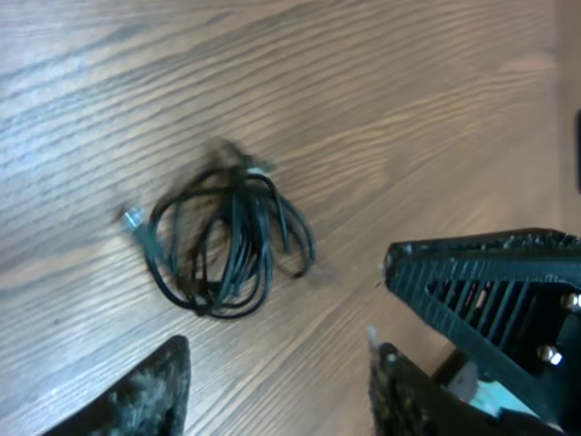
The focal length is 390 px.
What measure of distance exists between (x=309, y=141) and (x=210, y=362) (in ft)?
0.691

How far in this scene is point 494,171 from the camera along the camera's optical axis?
0.611m

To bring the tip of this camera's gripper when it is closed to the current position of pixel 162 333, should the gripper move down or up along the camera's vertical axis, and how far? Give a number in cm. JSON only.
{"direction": "down", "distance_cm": 5.2}

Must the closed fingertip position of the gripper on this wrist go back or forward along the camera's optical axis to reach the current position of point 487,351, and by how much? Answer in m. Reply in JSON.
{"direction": "forward", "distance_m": 0.055}

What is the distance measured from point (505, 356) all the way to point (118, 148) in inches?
9.62

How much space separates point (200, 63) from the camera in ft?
0.944

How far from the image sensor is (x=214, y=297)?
31.4 cm

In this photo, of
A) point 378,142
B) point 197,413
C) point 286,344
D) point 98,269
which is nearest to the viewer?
point 98,269

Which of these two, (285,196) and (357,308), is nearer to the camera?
(285,196)

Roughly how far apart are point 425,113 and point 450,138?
0.068 meters

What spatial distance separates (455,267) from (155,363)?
118 millimetres

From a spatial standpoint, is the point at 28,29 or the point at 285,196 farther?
the point at 285,196

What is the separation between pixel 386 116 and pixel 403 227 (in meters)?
0.131

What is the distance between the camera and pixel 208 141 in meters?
0.299

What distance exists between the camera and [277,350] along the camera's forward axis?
365 millimetres

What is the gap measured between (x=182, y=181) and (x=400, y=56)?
0.290 metres

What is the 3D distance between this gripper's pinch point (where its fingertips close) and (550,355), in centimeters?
10.8

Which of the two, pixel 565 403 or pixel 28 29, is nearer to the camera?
pixel 565 403

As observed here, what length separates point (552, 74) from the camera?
721 mm

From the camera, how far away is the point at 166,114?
0.904 ft

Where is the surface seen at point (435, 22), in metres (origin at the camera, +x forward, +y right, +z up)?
(0.472, 0.173, 0.235)

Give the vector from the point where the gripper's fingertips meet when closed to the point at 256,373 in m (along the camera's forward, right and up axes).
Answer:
(0.256, -0.029, -0.105)

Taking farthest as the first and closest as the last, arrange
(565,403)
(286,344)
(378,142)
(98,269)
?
(378,142)
(286,344)
(98,269)
(565,403)

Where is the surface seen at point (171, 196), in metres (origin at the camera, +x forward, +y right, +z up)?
(0.284, -0.087, 0.015)

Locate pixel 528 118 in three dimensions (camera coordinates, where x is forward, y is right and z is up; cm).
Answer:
(67.4, 40.7, 17.1)

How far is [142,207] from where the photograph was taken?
27.2 centimetres

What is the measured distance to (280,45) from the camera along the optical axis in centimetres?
33.1
